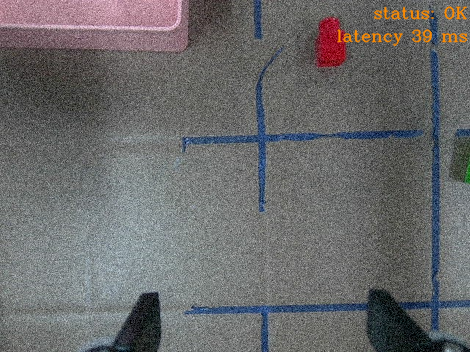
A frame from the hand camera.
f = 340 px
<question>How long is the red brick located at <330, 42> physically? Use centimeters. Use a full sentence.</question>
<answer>The maximum extent of the red brick located at <330, 42> is roughly 6.1 centimeters.</answer>
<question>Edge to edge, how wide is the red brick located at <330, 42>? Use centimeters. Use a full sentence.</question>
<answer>The real width of the red brick located at <330, 42> is roughly 3.7 centimeters.</answer>
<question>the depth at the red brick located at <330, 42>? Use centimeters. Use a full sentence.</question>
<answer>The distance between the lens and the red brick located at <330, 42> is 43.3 centimeters.</answer>
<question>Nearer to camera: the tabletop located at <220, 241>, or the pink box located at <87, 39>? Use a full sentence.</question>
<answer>In the depth comparison of the tabletop located at <220, 241> and the pink box located at <87, 39>, the closer one is the pink box.</answer>
